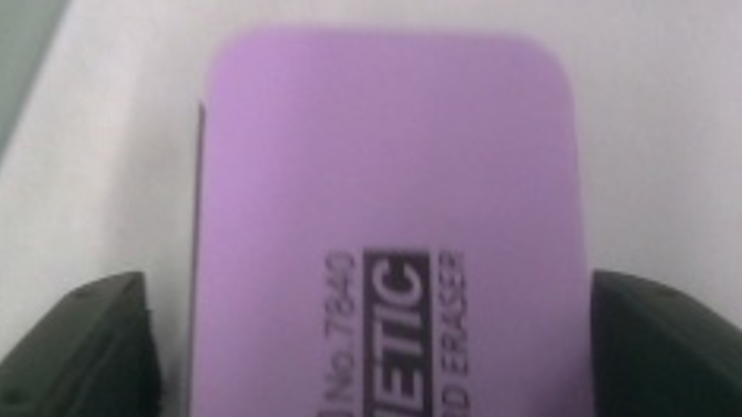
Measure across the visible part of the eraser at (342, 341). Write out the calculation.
Physical size ≈ 4.7 cm
Opposite edges: (194, 341), (585, 341)
Size in the image = 585 − 194 = 391 px
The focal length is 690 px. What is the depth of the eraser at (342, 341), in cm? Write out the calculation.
Distance from the camera = focal length × physical size / size in the image = 690 × 4.7 / 391 = 8.3 cm
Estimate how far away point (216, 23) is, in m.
0.127
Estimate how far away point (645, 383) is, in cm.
7.9
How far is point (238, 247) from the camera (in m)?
0.089
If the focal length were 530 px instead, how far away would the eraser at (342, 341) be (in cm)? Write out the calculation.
Distance from the camera = focal length × physical size / size in the image = 530 × 4.7 / 391 = 6.4 cm
